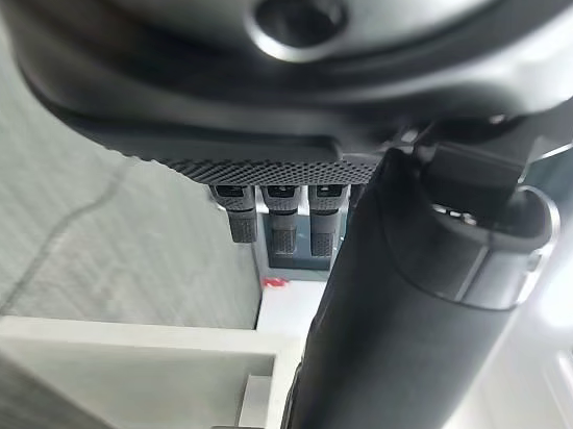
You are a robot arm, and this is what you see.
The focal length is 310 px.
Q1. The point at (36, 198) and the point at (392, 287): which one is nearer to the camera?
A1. Should be the point at (392, 287).

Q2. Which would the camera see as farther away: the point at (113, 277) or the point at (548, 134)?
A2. The point at (113, 277).

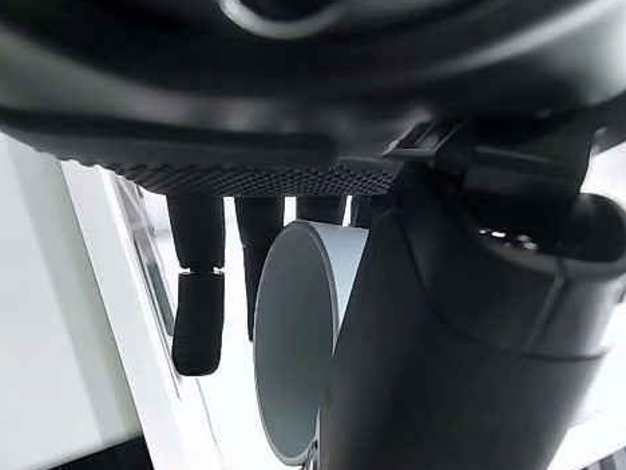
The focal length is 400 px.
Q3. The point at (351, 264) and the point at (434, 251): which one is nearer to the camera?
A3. Should be the point at (434, 251).

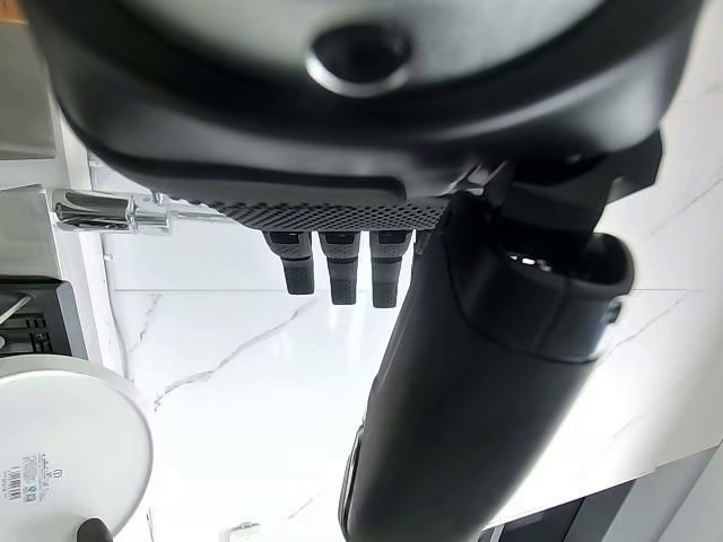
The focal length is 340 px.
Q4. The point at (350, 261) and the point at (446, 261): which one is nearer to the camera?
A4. Should be the point at (446, 261).

